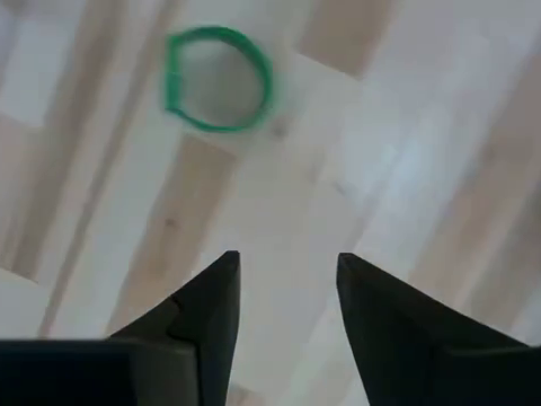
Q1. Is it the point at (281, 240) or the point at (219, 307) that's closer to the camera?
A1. The point at (219, 307)

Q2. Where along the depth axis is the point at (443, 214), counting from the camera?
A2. 9.7 in

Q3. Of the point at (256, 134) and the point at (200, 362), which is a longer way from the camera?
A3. The point at (256, 134)

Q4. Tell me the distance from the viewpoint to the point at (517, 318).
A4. 10.1 in

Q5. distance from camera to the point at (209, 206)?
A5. 9.5 in

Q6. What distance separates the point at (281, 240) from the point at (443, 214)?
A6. 4.3 in

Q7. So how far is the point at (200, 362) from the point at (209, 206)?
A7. 7.3 in

